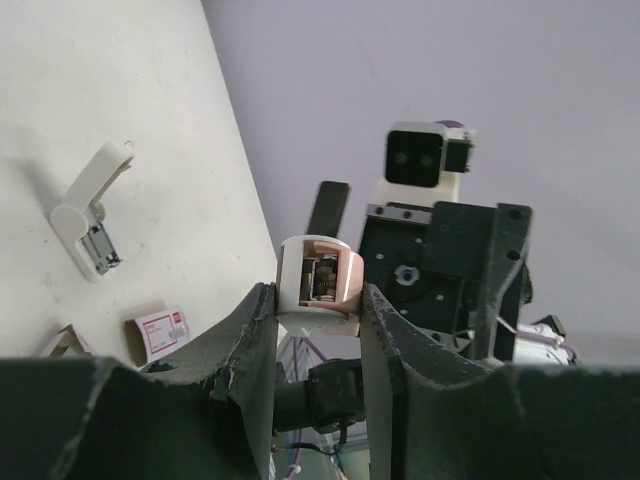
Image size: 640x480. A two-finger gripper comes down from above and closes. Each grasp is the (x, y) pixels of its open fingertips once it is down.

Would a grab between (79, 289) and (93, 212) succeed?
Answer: No

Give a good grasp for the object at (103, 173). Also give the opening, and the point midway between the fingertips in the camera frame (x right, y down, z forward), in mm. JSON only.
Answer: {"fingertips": [[76, 127], [108, 219]], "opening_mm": 65, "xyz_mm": [-156, -48, 265]}

